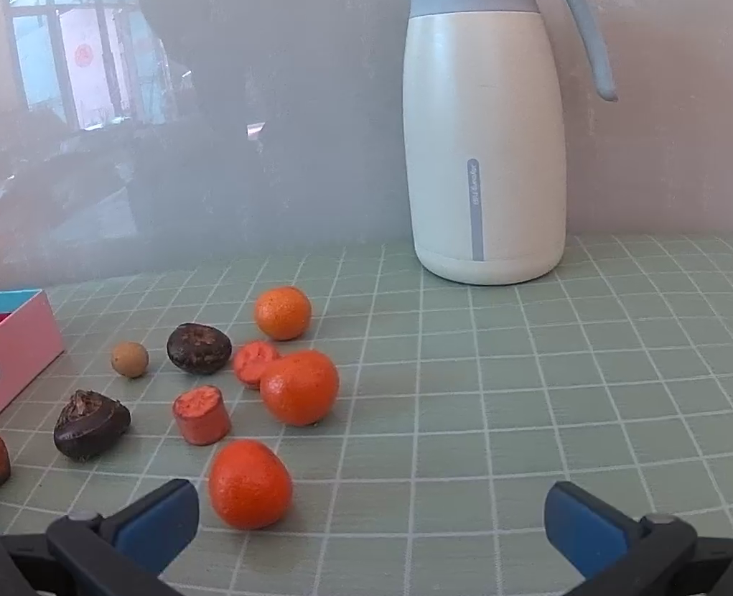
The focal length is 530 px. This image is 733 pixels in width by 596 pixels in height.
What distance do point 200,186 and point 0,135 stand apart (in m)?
0.307

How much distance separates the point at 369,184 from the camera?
537 millimetres

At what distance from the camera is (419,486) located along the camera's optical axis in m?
0.245

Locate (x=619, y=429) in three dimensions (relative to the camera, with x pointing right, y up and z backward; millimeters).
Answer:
(136, -68, -258)

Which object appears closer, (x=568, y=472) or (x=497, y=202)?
(x=568, y=472)

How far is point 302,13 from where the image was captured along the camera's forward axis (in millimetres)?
471

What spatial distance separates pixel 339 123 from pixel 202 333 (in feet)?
0.870

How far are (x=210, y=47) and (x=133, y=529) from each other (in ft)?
1.705

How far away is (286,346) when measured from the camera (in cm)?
38.1

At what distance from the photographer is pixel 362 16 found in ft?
1.531

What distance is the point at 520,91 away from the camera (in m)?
0.361

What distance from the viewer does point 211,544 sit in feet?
0.735

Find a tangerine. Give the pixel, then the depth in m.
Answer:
(250,484), 0.216 m

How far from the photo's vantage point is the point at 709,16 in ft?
1.324

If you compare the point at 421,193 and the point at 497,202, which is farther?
the point at 421,193

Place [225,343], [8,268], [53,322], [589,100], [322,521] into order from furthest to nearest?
[8,268] > [589,100] > [53,322] > [225,343] > [322,521]

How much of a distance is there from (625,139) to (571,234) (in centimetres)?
11.6

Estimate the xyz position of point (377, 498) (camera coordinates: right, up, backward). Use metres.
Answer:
(0.005, -0.095, -0.242)
